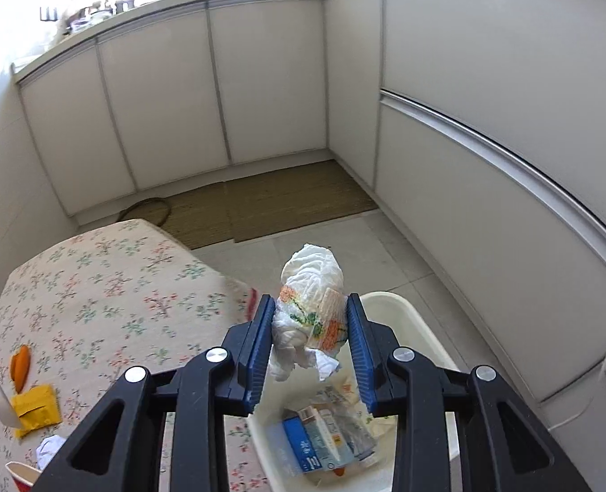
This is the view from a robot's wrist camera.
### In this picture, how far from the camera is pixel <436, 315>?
0.587m

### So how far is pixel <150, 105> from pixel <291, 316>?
0.980m

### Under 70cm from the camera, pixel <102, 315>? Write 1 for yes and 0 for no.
1

